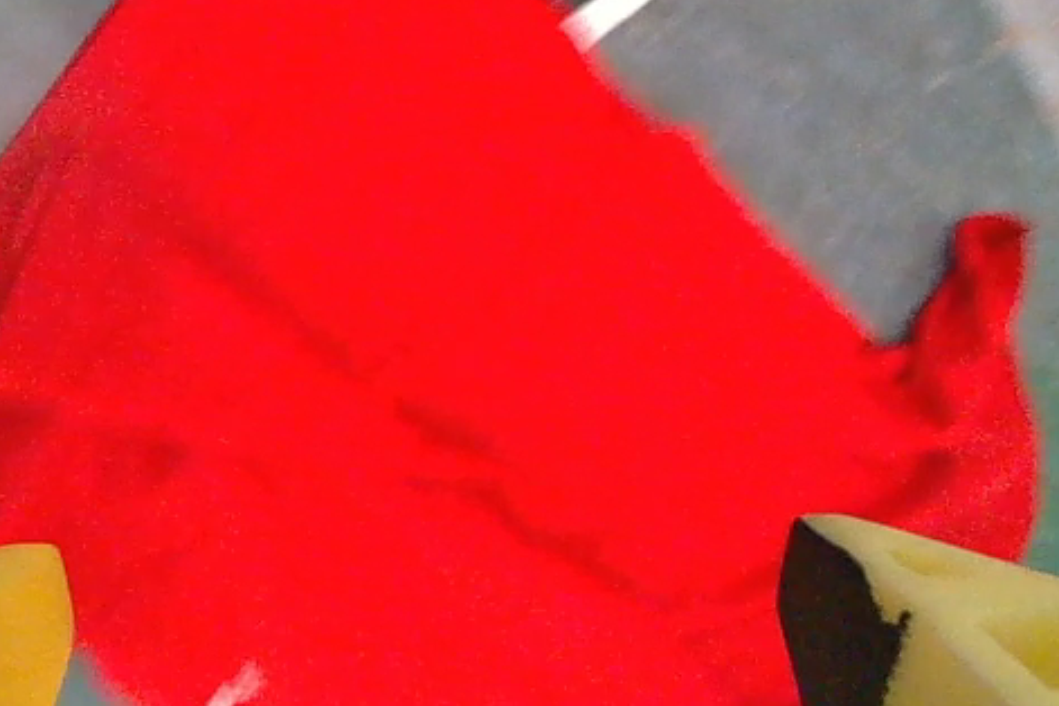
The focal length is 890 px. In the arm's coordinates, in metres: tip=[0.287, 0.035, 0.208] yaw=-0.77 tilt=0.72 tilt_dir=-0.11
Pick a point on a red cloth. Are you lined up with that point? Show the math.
Red cloth: at (392, 369)
Where the gripper would land if it went straight down: (48, 342)
Offset right in the picture ≈ 0.116 m
Offset up in the picture ≈ -0.021 m
Picture right, in the arm's axes = (cos(yaw), sin(yaw)) = (cos(-0.77), sin(-0.77)) = (0.718, -0.696)
Picture up, in the arm's axes = (-sin(yaw), cos(yaw)) = (0.696, 0.718)
Move = offset right × picture right + offset up × picture up = 0.116 × (0.718, -0.696) + (-0.021) × (0.696, 0.718) = (0.069, -0.096) m
Target = tip + move = (0.287, 0.035) + (0.069, -0.096) = (0.356, -0.061) m
Distance to move = √(0.069² + (-0.096)²) = 0.118 m
Lined up (within 0.02 m)? 0.118 ≥ 0.02, so no
